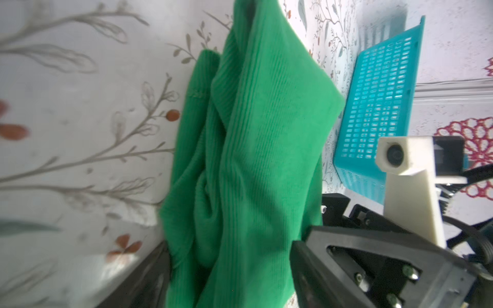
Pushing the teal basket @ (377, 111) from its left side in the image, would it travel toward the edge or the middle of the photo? The edge.
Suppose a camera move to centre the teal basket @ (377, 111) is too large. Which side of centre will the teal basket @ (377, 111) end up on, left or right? Left.
